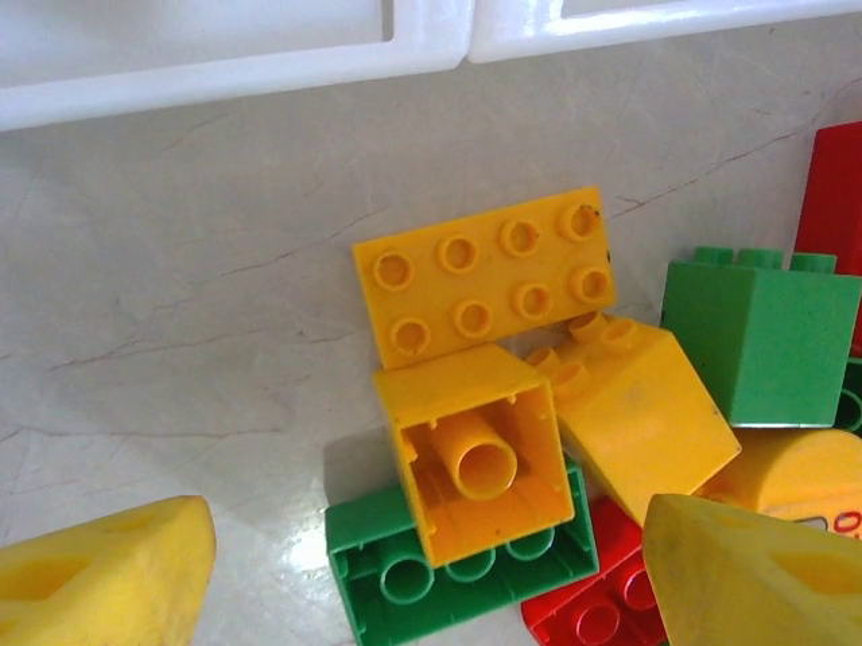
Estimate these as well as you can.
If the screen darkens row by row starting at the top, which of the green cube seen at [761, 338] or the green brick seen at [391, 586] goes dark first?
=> the green cube
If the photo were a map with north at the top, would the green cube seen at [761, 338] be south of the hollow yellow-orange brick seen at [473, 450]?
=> no
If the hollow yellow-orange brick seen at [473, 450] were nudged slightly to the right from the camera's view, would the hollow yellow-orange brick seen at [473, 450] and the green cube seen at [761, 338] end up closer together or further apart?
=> closer together
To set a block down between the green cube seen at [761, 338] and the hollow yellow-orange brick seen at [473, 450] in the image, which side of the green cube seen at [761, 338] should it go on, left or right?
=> left
